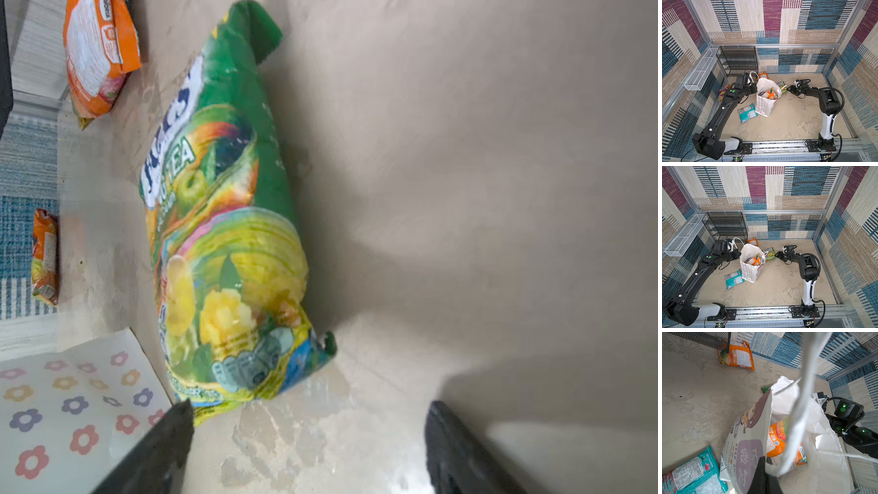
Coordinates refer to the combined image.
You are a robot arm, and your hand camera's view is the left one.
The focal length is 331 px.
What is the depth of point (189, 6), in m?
0.21
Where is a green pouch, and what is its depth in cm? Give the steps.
Location: (230, 230)
Endpoints: (198, 56), (258, 399)
Size in the image = √((258 − 198)² + (399 − 56)²) = 348 px
Actual size ≈ 12.3 cm
Distance from the camera = focal length × actual size ÷ size in the image = 331 × 12.3 ÷ 348 = 11.7 cm
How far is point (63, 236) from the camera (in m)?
0.54
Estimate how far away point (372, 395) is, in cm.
11.3
